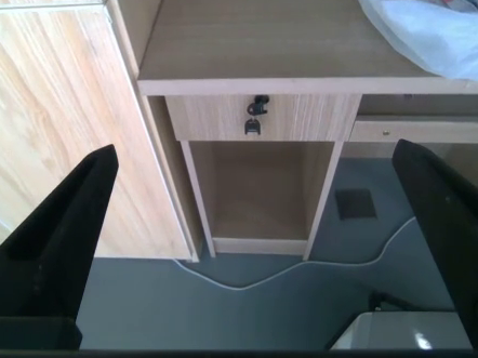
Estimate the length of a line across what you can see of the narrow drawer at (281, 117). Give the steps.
Real span ≈ 29.3 cm
Opposite edges: (172, 119), (354, 117)
Span in pixels = sqrt((354 - 172)^2 + (119 - 117)^2) = 182 px
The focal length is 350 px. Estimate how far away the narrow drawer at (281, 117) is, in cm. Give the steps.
Depth = focal length * real span / span in pixels = 350 * 29.3 / 182 = 56.3 cm
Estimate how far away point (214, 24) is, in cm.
57.8
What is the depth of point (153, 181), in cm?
67.8
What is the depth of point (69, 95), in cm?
51.5
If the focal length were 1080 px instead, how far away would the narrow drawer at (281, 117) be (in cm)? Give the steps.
Depth = focal length * real span / span in pixels = 1080 * 29.3 / 182 = 173.9 cm
